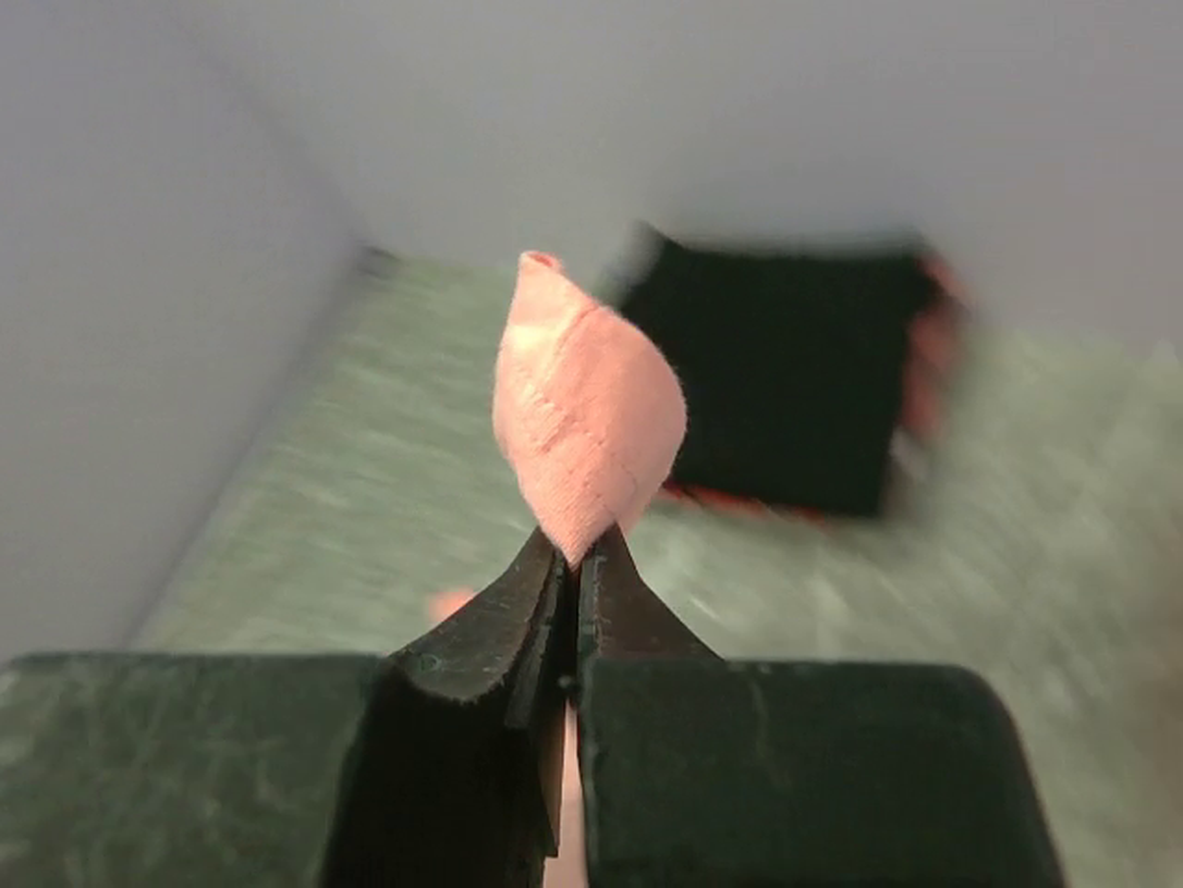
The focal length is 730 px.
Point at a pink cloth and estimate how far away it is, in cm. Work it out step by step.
Pixel: (588, 407)
Edge pixels: (508, 310), (646, 503)
Size in pixels = √((646 − 508)² + (503 − 310)²) = 237 px
True size ≈ 4.3 cm
Depth = focal length × true size ÷ size in pixels = 730 × 4.3 ÷ 237 = 13.2 cm
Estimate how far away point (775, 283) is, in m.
0.558
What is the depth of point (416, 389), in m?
0.746
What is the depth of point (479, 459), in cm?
67.7
